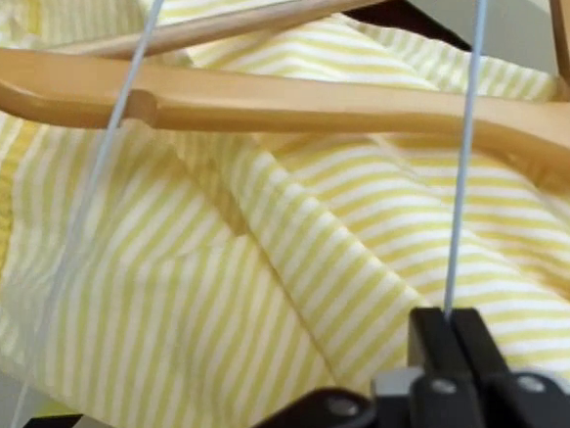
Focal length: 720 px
Relative to the camera, point x=310, y=136 sits at a depth of 27.7 cm.
The vector from point x=248, y=404 to point x=161, y=366 has a length of 4.2 cm.
The distance between the camera and point x=156, y=233 comes out to 28.2 cm.
Seen from the camera, of point x=161, y=366 and point x=238, y=81 the further one is point x=161, y=366.
Point x=11, y=263 lies at a distance from point x=156, y=233 of about 7.9 cm.
From the viewpoint of this photo, point x=11, y=263 is 31.7 cm away.
The 3D distance between point x=238, y=81 and point x=310, y=136 comes to 4.8 cm.
Point x=466, y=220 lies at roughly 28.7 cm from the camera.
